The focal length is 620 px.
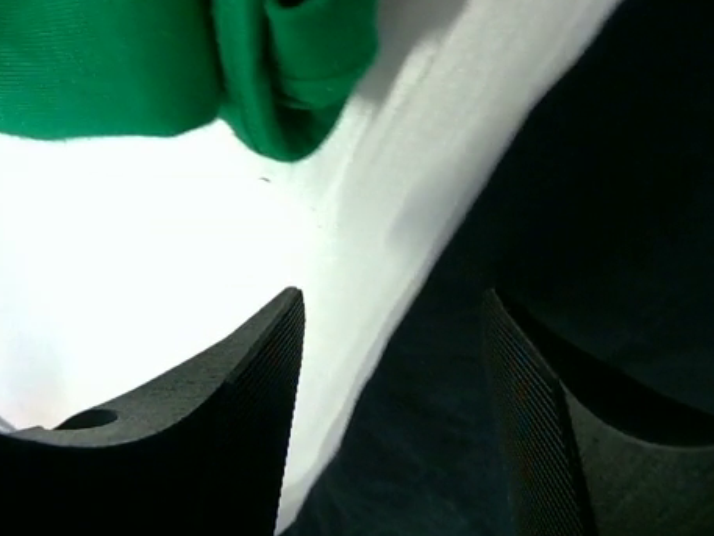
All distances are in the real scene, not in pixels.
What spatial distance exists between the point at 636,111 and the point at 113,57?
3.86 inches

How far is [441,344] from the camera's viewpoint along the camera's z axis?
18.0cm

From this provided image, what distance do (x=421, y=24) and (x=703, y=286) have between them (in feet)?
0.280

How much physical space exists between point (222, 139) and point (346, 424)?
11.0cm

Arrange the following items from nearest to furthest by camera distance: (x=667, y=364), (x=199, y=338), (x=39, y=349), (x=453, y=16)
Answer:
(x=453, y=16)
(x=667, y=364)
(x=199, y=338)
(x=39, y=349)

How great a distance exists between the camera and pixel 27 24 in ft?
0.336

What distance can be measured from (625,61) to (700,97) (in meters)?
0.016

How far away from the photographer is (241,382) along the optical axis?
0.094m

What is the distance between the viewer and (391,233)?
166 millimetres

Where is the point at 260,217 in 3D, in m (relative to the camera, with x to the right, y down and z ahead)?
(-0.029, -0.015, 0.186)

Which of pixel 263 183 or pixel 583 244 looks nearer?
pixel 583 244

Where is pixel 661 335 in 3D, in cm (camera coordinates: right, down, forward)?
(7.4, 1.6, 14.3)

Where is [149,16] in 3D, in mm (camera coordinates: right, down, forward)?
(-34, -41, 101)

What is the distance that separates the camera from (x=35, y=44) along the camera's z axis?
0.340ft

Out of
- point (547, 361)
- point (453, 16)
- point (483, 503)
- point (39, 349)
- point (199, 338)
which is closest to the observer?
point (547, 361)

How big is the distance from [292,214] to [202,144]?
1.32 inches

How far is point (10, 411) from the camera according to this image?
1.246 feet

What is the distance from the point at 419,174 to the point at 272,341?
0.196 ft

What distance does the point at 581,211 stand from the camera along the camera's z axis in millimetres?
136

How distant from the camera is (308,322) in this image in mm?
203

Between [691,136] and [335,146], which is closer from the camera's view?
[691,136]

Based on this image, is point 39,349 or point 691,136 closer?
point 691,136

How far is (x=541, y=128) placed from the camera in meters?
0.129
